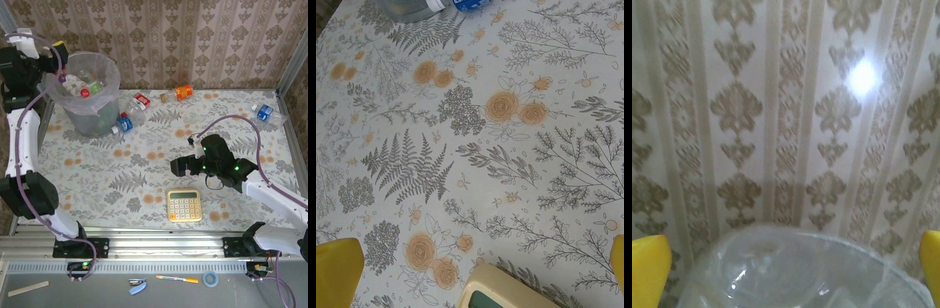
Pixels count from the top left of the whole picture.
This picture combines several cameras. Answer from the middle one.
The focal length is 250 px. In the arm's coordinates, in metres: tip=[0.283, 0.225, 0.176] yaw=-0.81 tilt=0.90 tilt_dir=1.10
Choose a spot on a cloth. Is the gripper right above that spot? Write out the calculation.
Cloth: pixel (489, 183)
Going straight down, the gripper lands at: (554, 252)
Gap right in the image ≈ -0.062 m
Gap up in the image ≈ 0.074 m
Image right, in the arm's axes = (cos(yaw), sin(yaw)) = (cos(-0.81), sin(-0.81)) = (0.689, -0.724)
Image up, in the arm's axes = (-sin(yaw), cos(yaw)) = (0.724, 0.689)
Move = gap right × image right + gap up × image up = -0.062 × (0.689, -0.724) + 0.074 × (0.724, 0.689) = (0.011, 0.096) m
New position = tip + move = (0.283, 0.225) + (0.011, 0.096) = (0.294, 0.321) m
Length of the move = √(0.011² + 0.096²) = 0.097 m
Lined up (within 0.02 m)? 0.097 ≥ 0.02, so no
